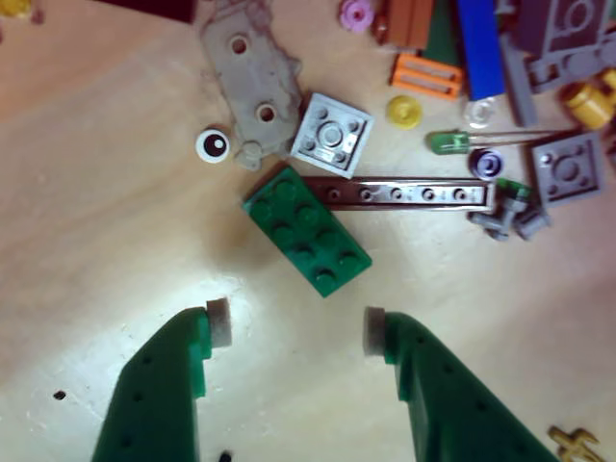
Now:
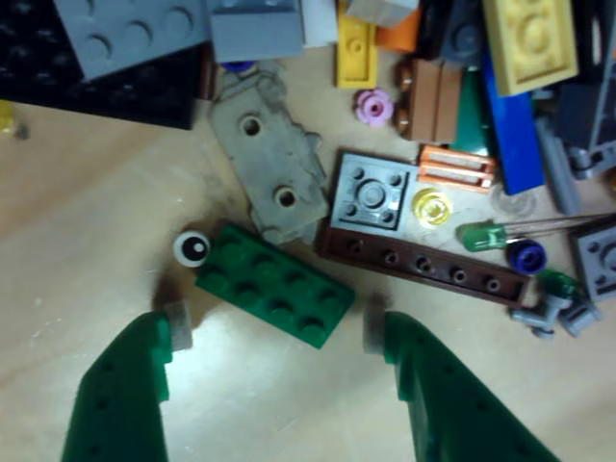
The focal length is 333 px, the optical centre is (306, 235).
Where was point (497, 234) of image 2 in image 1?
[461, 139]
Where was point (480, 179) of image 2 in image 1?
[449, 88]
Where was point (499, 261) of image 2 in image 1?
[461, 168]
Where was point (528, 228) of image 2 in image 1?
[490, 139]
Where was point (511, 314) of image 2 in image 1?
[471, 218]
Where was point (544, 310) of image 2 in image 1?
[501, 214]
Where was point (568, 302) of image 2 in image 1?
[523, 205]
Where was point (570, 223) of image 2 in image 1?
[527, 137]
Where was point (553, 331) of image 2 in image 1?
[508, 234]
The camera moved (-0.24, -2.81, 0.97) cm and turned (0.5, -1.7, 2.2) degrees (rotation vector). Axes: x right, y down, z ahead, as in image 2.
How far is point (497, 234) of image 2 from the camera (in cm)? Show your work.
Match in image 1: (461, 139)
Lens distortion: small
With the camera's turn undone = (461, 139) rotated by (-0.5, 1.7, -2.2) degrees = (469, 135)
Shift in y = 135 - 234 = -99 px
Pixels from centre = 135 - 235 = -100 px
Depth = (focal length * move down - pixels from centre * move ahead) / shift = (333 * (-2.81) - (-100) * 0.97) / (-99) = (-935.73 - (-97)) / (-99) = -838.73 / (-99) = 8.5 cm
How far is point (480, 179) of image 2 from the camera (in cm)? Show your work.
Match in image 1: (449, 88)
Lens distortion: small
With the camera's turn undone = (449, 88) rotated by (-0.5, 1.7, -2.2) degrees = (454, 84)
Shift in y = 84 - 179 = -95 px
Pixels from centre = 84 - 235 = -151 px
Depth = (focal length * move down - pixels from centre * move ahead) / shift = (333 * (-2.81) - (-151) * 0.97) / (-95) = (-935.73 - (-146.47)) / (-95) = -789.26 / (-95) = 8.3 cm
